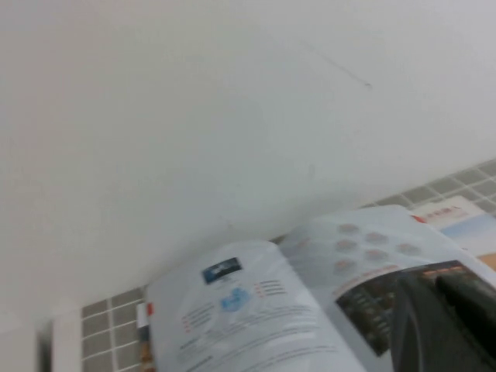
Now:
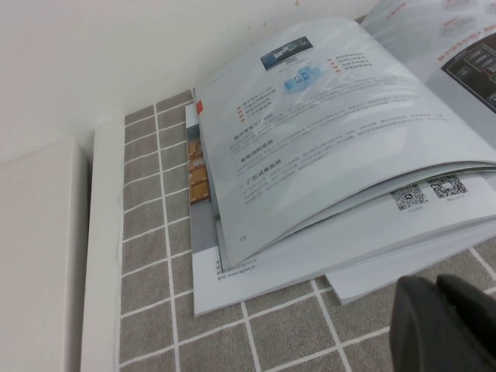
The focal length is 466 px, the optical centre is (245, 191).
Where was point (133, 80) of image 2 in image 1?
[94, 280]
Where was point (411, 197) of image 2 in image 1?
out of view
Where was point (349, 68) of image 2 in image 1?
[269, 295]
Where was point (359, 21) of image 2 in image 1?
[278, 241]
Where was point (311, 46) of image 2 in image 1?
[241, 267]
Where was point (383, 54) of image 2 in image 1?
[294, 282]
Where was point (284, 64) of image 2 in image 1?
[221, 282]
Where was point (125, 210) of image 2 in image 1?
out of view
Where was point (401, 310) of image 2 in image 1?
on the gripper
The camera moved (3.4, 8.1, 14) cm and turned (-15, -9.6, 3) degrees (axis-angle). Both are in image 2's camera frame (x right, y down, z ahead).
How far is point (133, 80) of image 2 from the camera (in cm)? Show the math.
In image 1: (94, 280)
Lens distortion: small
Without the rotation = (94, 280) rotated by (15, 9.6, -3) degrees = (180, 161)
Shift in y = 161 - 80 = 81 px
Pixels from centre = 161 - 191 = -30 px
Depth = (focal length * move down - pixels from centre * move ahead) / shift = (466 * 8.1 - (-30) * 14) / 81 = (3774.6 - (-420)) / 81 = 4194.6 / 81 = 51.8 cm
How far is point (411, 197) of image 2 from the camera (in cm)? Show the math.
In image 1: out of view, so can't triangulate
Depth by eye ≈ 31.0 cm
